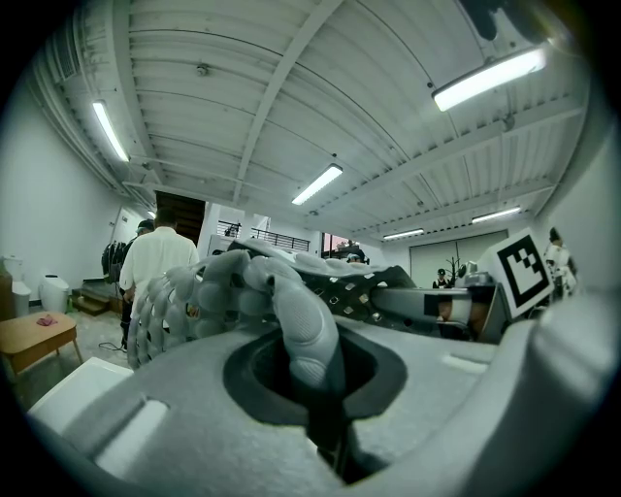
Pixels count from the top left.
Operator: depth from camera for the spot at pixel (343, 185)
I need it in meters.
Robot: 2.413 m
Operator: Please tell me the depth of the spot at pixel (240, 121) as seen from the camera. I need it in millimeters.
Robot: 1267 mm
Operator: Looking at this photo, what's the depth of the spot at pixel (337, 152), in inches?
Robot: 67.6 in
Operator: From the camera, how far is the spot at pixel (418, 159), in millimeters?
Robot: 1523 mm
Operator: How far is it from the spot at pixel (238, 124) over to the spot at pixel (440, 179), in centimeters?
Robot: 298.7 cm
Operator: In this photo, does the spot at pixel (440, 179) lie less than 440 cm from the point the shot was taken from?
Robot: yes
